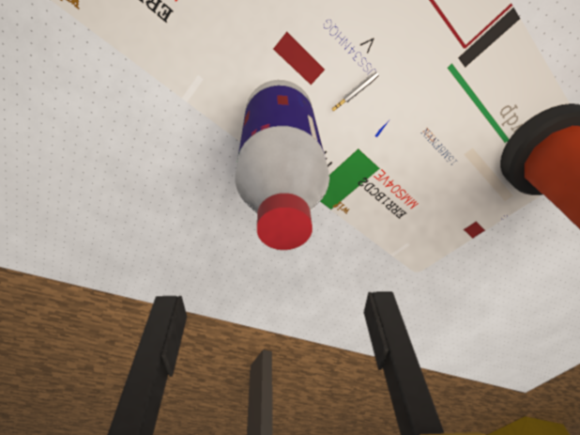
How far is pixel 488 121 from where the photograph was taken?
1.047 feet

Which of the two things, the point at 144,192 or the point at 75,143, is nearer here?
the point at 75,143

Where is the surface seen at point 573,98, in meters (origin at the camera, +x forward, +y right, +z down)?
(0.309, 0.256, -0.108)

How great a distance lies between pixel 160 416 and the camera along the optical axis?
7.130 ft

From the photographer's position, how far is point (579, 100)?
310mm

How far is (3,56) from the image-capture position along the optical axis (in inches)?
10.57

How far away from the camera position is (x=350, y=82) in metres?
0.29

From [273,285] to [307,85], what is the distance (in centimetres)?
25.9

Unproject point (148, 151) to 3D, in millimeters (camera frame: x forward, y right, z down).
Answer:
(324, -134, -62)

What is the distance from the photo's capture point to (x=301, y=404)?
7.052 feet

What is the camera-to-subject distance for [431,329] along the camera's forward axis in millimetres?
530

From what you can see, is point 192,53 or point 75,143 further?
point 75,143

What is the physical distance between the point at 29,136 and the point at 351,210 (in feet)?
1.04

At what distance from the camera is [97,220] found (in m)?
0.37

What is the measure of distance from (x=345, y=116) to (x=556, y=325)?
50.6cm

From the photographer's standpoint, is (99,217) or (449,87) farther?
(99,217)

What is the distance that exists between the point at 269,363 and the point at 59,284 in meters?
0.99
